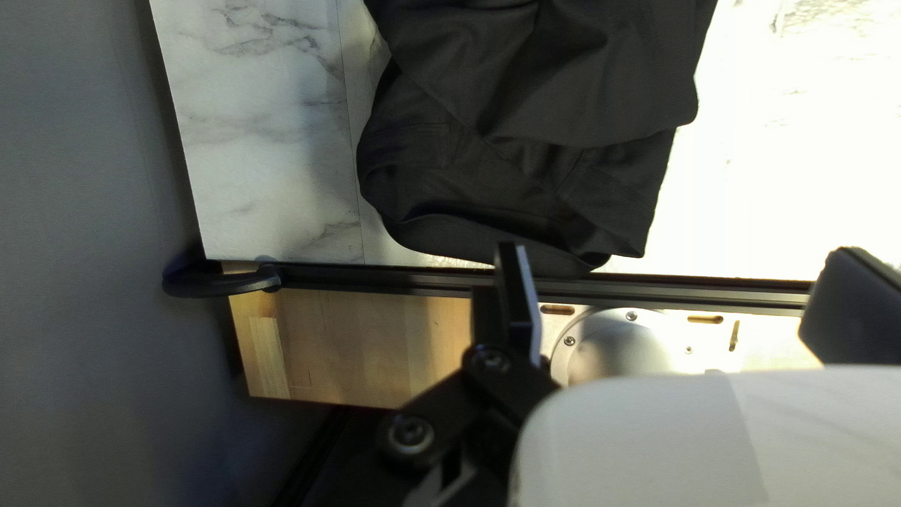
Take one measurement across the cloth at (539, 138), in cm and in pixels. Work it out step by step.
Real size ≈ 21.4 cm
Edges: (361, 138), (672, 138)
Apparent size = 672 - 361 = 311 px
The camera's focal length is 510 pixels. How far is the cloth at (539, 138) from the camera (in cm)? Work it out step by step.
Depth = focal length * real size / apparent size = 510 * 21.4 / 311 = 35.1 cm
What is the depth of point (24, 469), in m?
0.347
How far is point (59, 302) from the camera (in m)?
0.366
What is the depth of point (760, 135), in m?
0.355
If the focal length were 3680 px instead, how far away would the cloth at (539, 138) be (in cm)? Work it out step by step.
Depth = focal length * real size / apparent size = 3680 * 21.4 / 311 = 253.2 cm
